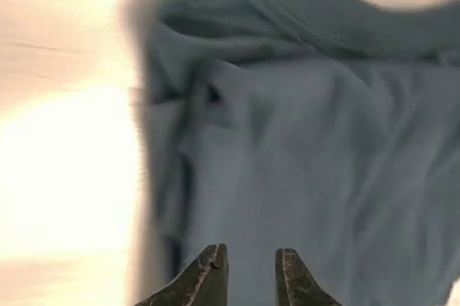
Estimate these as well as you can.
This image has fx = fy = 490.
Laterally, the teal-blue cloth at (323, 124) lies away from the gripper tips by 33 mm right.
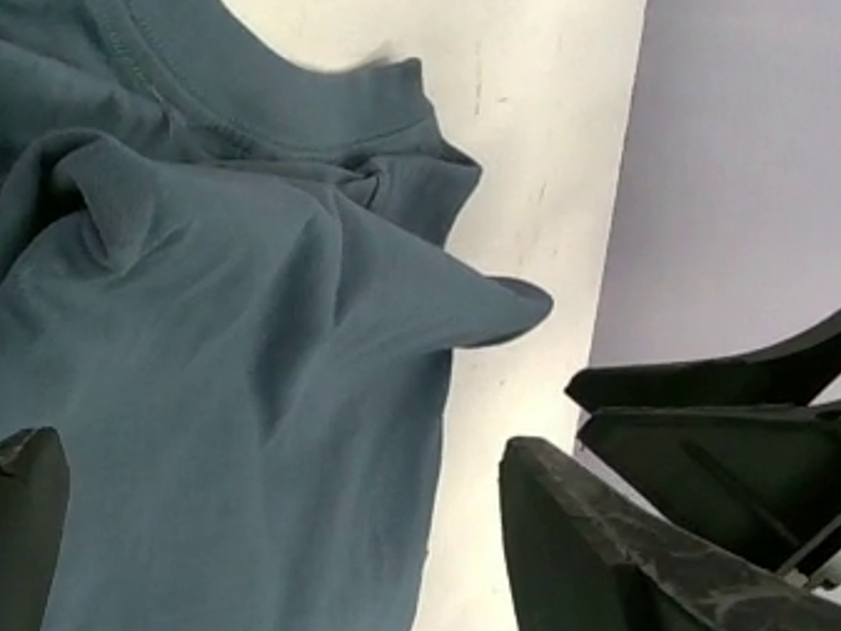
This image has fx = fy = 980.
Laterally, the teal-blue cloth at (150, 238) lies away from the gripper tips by 27 mm left.
